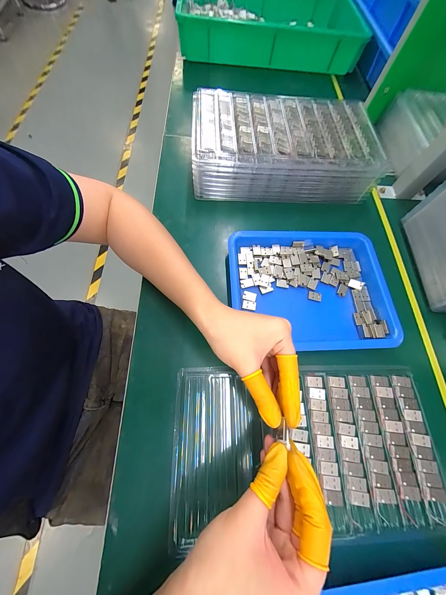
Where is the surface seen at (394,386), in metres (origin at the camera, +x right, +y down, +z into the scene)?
(0.210, 0.108, 0.270)

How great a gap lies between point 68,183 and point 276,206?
0.981 ft

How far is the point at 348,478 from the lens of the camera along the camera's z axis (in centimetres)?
23.3

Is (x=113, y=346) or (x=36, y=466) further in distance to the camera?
(x=113, y=346)

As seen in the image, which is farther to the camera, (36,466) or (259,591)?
(36,466)

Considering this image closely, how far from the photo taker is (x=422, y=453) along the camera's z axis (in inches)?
9.63

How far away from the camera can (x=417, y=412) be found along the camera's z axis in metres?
0.259

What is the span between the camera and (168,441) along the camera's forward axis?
0.253m

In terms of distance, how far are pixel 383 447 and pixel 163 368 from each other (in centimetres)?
26.4

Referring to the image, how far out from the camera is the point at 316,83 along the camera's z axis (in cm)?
53.8

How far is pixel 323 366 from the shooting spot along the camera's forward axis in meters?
0.281

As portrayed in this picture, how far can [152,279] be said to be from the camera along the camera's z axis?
0.917 ft

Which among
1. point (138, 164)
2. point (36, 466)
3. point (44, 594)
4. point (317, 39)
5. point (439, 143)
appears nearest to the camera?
point (36, 466)

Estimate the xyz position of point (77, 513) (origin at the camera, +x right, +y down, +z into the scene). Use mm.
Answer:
(-233, 345, 353)

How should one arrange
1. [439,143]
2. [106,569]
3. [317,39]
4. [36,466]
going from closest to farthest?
[106,569] < [36,466] < [439,143] < [317,39]

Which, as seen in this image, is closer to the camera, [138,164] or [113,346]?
[113,346]

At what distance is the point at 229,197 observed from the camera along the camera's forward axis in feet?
1.217

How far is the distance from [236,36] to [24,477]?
915 mm

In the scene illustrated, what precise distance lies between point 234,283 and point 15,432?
298mm

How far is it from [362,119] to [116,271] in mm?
1138

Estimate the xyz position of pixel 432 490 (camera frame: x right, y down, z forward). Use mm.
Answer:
(221, 204, 233)

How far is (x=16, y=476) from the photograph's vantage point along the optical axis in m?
0.238

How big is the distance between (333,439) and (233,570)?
0.156m
